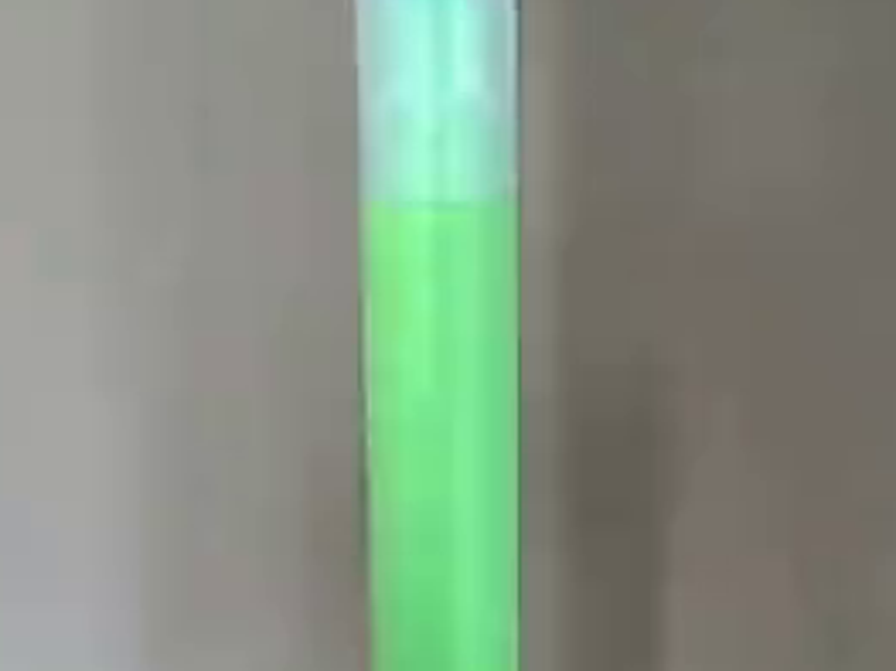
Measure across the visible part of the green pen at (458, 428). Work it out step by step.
True size ≈ 1.5 cm
Opposite edges: (366, 429), (516, 428)
Apparent size = √((516 − 366)² + (429 − 428)²) = 150 px
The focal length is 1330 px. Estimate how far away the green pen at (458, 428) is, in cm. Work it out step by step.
Distance = focal length × true size / apparent size = 1330 × 1.5 / 150 = 13.3 cm
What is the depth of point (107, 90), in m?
0.219
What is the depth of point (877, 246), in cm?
22.3
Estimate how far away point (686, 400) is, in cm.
22.7
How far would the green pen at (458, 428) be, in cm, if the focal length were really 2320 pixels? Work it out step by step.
Distance = focal length × true size / apparent size = 2320 × 1.5 / 150 = 23.2 cm
